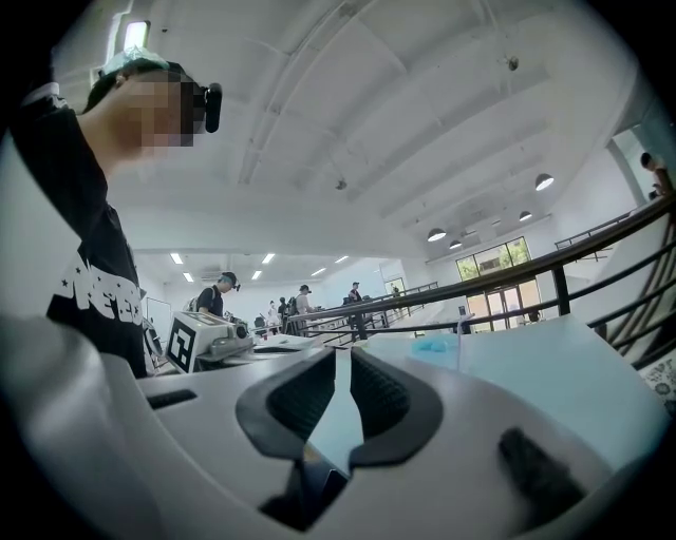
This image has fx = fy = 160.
In camera coordinates, the blue cloth @ (430, 345) has a depth of 0.66 m.
The estimated depth of point (250, 216) from the camera is 2.61 m.
Measured from the camera, point (238, 212) is 2.47 m away.
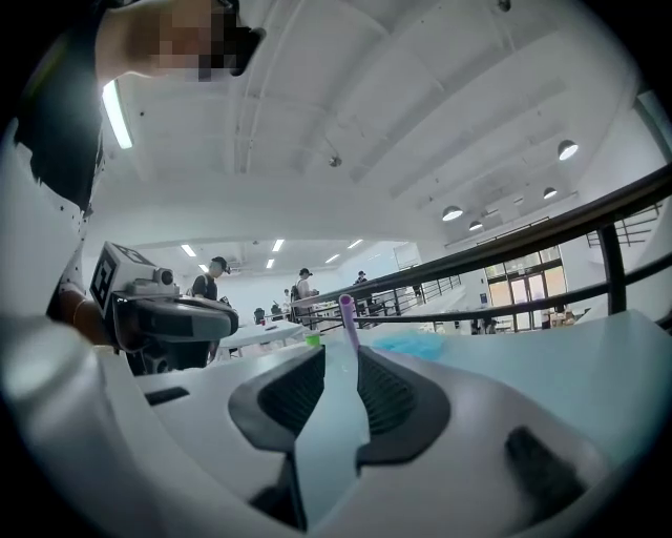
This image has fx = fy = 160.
In camera coordinates, point (421, 194) has a depth of 4.76 m.
The estimated depth of point (468, 151) from the camera is 2.84 m.
Measured from the camera, point (424, 161) is 3.42 m away.
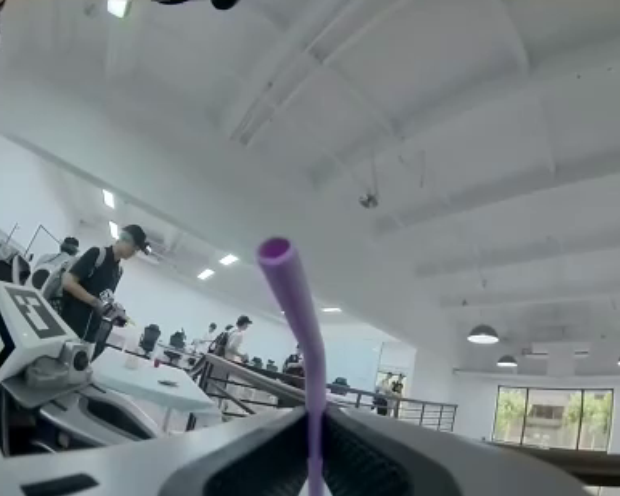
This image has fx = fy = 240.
In camera coordinates, point (331, 161) has a depth of 3.29 m.
The estimated depth of point (191, 85) from the camera is 2.54 m.
Measured from the camera, point (365, 355) is 4.99 m away.
